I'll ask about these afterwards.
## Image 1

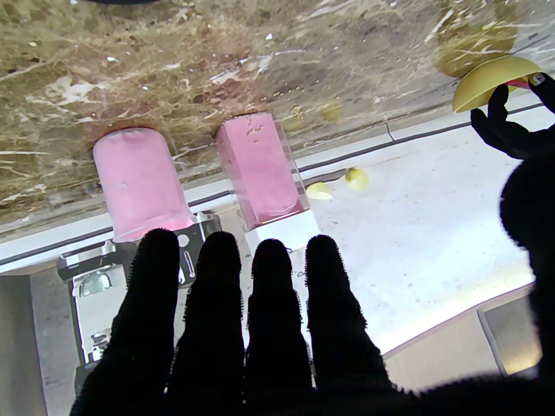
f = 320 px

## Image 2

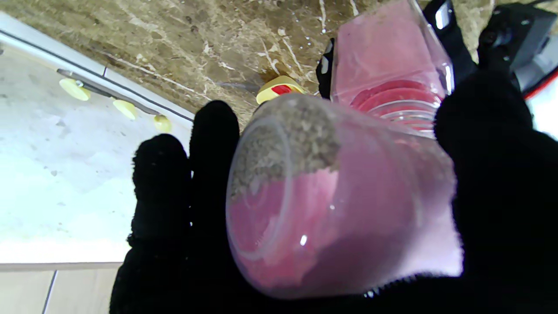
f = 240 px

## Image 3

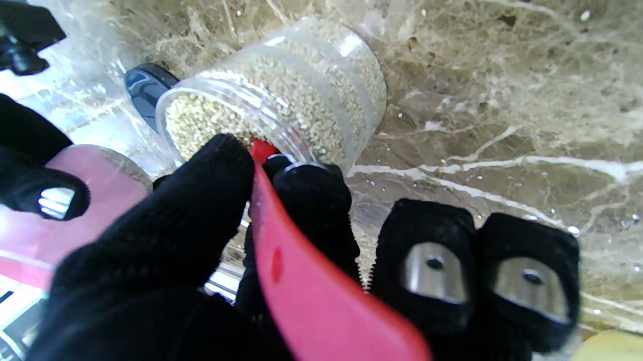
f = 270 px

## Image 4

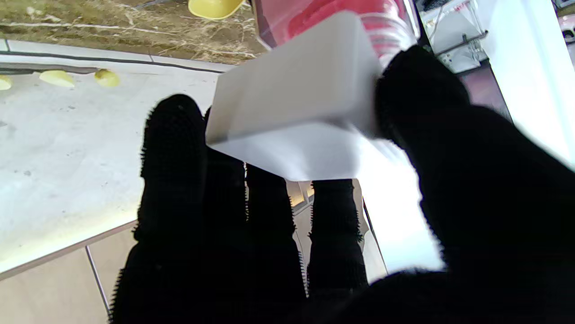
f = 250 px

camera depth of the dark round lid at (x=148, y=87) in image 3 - 25 centimeters
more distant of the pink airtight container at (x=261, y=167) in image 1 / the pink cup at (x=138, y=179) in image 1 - The pink airtight container
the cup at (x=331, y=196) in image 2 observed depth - 7 centimeters
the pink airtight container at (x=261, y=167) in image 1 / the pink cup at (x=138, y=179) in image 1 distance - 11 centimeters
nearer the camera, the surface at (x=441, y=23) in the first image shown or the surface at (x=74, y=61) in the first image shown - The surface at (x=74, y=61) in the first image shown
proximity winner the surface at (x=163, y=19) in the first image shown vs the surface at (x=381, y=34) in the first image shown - The surface at (x=163, y=19) in the first image shown
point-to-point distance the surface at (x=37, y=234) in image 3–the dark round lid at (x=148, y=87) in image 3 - 15 centimeters
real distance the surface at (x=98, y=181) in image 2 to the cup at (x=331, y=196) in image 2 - 42 centimeters
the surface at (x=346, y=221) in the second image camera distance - 7 centimeters
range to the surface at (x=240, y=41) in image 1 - 19 centimeters
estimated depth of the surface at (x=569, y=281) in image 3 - 6 centimeters
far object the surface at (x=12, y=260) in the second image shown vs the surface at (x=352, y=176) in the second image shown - The surface at (x=12, y=260) in the second image shown
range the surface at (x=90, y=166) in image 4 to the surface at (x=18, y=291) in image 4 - 18 centimeters
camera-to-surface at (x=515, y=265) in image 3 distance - 6 centimeters
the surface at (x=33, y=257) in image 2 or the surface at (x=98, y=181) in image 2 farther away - The surface at (x=98, y=181) in image 2
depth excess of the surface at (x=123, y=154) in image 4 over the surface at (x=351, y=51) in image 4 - 35 centimeters
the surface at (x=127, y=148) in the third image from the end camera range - 43 centimeters
